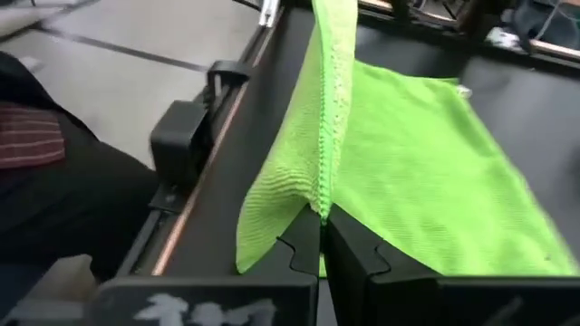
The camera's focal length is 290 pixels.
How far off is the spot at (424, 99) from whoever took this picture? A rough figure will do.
It's about 36 centimeters away.
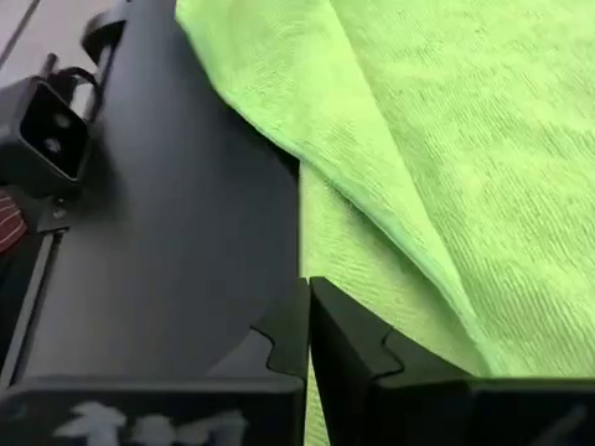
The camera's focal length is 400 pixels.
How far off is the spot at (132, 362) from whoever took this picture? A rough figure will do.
It's about 16 centimeters away.
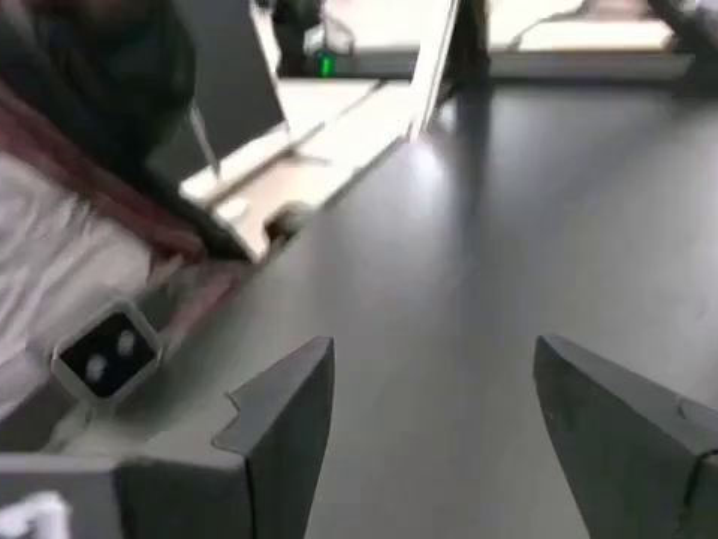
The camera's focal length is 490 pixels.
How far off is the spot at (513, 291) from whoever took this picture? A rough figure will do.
It's about 25 centimeters away.
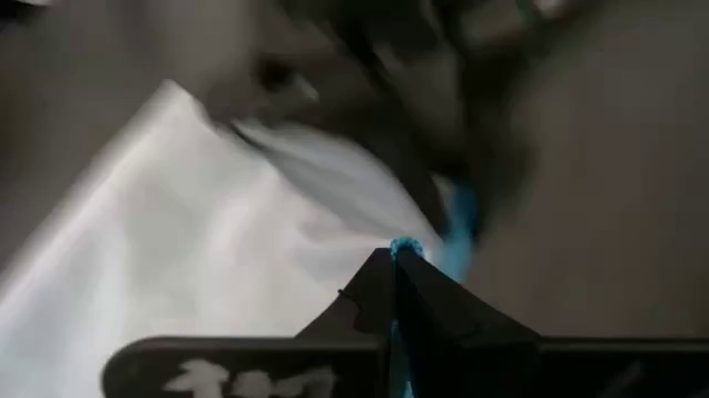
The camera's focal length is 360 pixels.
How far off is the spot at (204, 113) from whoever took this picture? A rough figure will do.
It's about 22 centimeters away.
